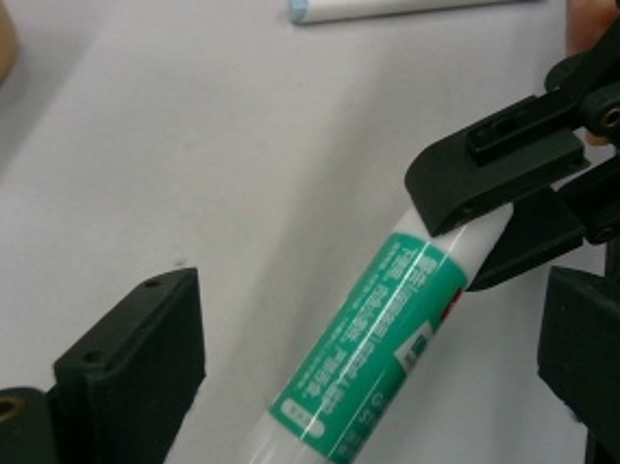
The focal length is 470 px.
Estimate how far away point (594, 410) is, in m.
0.086
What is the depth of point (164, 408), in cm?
7.2
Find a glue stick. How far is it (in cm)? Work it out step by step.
Position in the image: (310, 432)
Endpoints: (335, 317), (412, 367)
Size in pixels = √((412 − 335)² + (367 − 317)²) = 92 px
True size ≈ 2.2 cm
Depth = focal length × true size ÷ size in pixels = 470 × 2.2 ÷ 92 = 11.2 cm
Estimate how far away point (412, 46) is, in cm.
23.7
